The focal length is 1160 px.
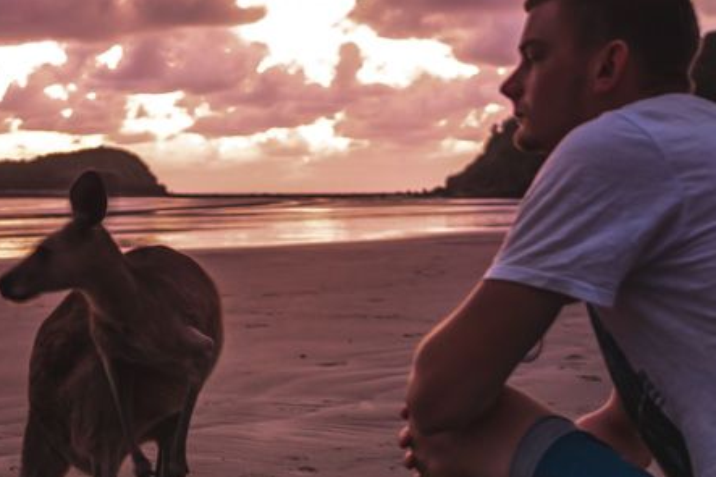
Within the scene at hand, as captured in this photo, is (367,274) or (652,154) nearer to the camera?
(652,154)

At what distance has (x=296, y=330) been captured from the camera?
27.8 ft

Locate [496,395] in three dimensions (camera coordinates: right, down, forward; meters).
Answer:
(0.23, 0.26, 1.92)

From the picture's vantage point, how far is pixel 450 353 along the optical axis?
1.89 meters

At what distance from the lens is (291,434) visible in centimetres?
497

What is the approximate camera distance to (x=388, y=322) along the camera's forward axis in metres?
8.93

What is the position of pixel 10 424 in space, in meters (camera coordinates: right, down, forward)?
(-1.58, 0.85, 5.18)

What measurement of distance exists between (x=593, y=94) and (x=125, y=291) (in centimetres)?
180

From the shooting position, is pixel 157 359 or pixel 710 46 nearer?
pixel 157 359

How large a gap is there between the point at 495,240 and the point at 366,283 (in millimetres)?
8929

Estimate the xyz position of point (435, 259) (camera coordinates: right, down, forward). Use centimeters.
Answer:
(107, 30, 1632)

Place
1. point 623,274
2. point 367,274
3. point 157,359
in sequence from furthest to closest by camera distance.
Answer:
point 367,274
point 157,359
point 623,274

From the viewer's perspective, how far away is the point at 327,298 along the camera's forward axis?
36.0ft

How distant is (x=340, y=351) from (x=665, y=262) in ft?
18.7

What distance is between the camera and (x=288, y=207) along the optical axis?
5144 cm

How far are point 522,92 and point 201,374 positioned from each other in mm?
1722

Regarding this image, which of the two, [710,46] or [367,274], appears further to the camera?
[710,46]

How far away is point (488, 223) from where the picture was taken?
1152 inches

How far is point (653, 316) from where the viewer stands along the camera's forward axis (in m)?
1.85

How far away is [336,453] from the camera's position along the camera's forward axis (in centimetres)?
462

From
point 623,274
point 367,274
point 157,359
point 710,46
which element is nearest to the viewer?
point 623,274

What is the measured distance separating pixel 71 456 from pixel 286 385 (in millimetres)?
2754

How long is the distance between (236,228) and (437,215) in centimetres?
1102
